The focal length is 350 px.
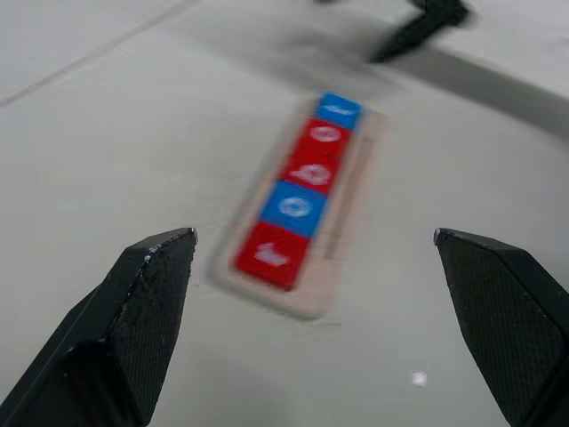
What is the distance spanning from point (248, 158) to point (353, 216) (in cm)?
7.3

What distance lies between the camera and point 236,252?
6.89 inches

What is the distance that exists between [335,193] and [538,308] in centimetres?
14.8

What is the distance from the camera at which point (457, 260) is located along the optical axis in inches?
3.52

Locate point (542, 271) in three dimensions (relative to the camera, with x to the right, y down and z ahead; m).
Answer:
(0.051, 0.011, 0.068)

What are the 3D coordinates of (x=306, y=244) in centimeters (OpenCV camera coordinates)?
(1.1, 1.5, 18.2)

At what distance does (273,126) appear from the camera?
23.6 cm

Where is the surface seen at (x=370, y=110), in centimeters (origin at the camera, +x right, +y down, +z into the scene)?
(6.3, -7.7, 25.7)

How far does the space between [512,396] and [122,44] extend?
11.76 inches

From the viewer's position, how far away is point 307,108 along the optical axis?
252mm

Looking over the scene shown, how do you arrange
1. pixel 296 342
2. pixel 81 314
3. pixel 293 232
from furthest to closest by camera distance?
pixel 293 232
pixel 296 342
pixel 81 314

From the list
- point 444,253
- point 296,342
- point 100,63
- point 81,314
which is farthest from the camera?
point 100,63

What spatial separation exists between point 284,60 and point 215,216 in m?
0.160

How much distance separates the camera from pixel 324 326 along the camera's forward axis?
0.163 meters

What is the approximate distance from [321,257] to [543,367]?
4.92 inches

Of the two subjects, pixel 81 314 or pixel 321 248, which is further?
pixel 321 248

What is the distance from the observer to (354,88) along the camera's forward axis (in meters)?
0.271

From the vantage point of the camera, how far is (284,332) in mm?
158

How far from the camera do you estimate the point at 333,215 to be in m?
0.198

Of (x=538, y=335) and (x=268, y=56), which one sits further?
(x=268, y=56)

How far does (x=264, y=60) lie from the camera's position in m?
0.277

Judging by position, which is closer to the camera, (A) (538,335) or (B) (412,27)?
(A) (538,335)

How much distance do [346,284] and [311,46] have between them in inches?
8.36
